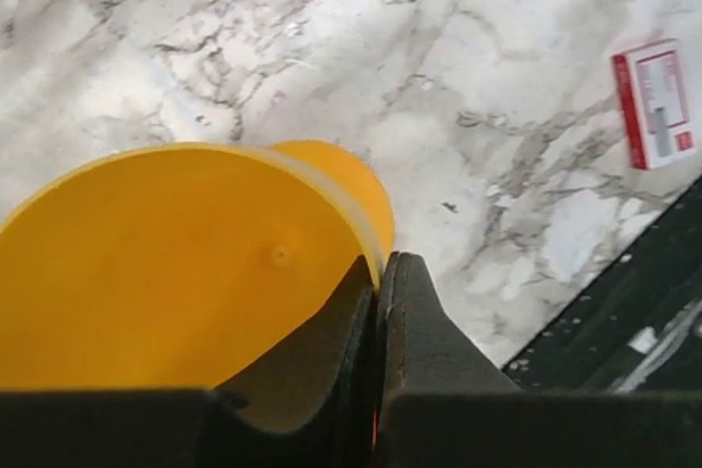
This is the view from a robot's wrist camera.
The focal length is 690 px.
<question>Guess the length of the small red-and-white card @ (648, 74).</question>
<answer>0.067 m, roughly.</answer>
